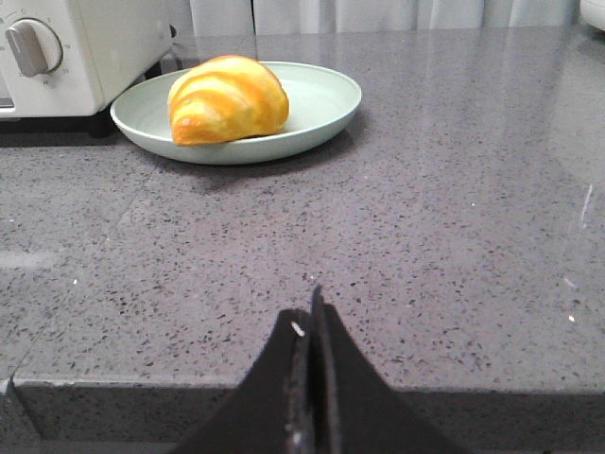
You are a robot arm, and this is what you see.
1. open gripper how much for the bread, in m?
roughly 0.077 meters
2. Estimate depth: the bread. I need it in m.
roughly 0.284 meters
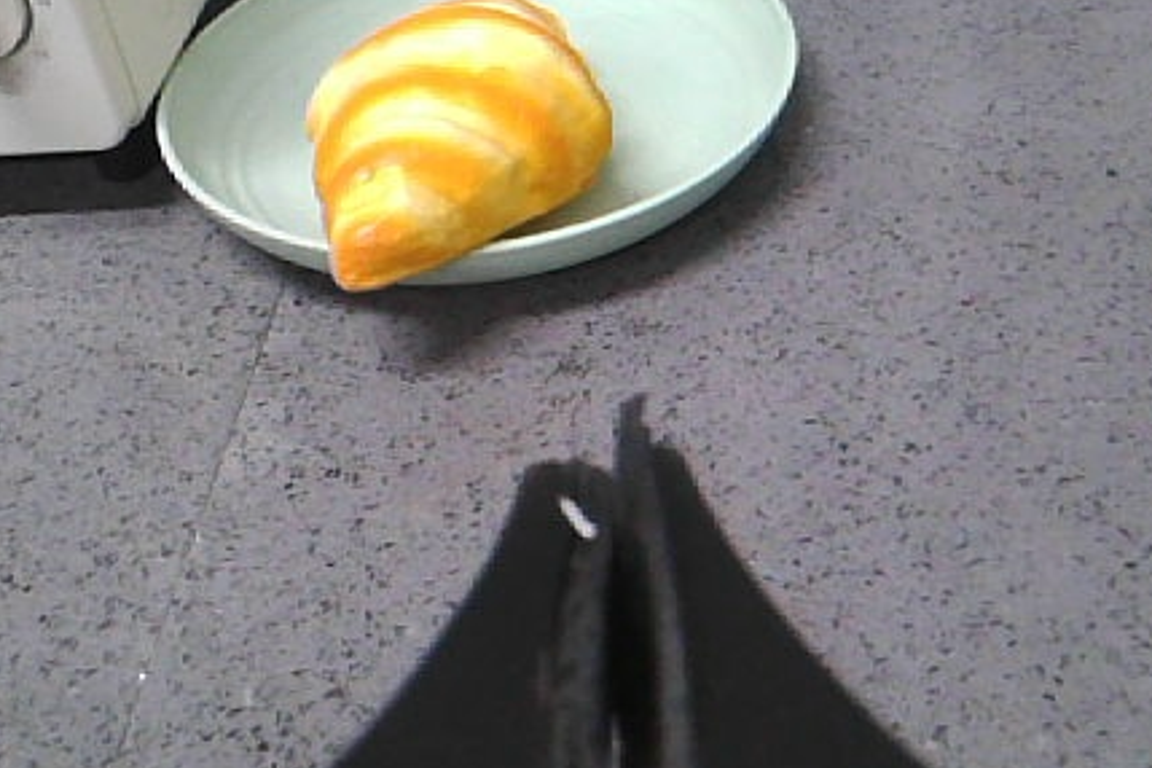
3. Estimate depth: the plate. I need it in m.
roughly 0.443 meters
